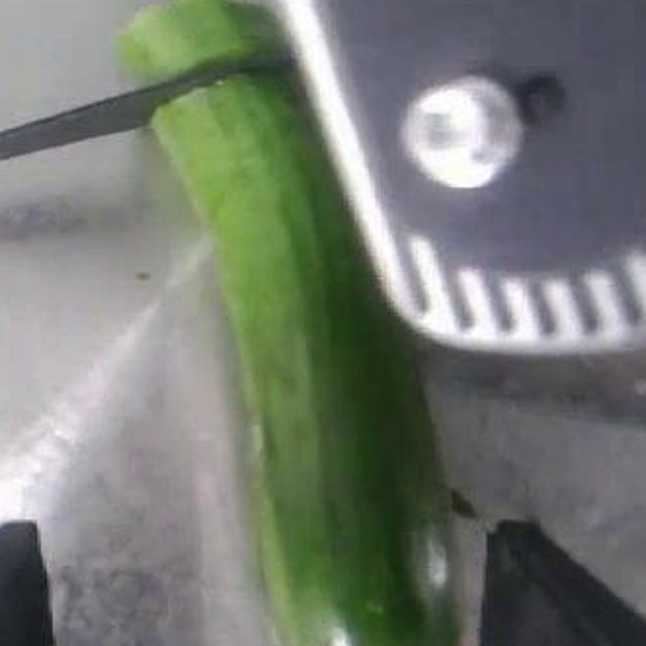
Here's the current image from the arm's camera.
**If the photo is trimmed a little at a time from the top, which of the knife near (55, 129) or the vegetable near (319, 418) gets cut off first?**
The knife

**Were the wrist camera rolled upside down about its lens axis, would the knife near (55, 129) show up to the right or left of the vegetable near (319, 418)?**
Right

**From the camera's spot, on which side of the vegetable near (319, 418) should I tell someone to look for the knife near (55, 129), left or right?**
Left

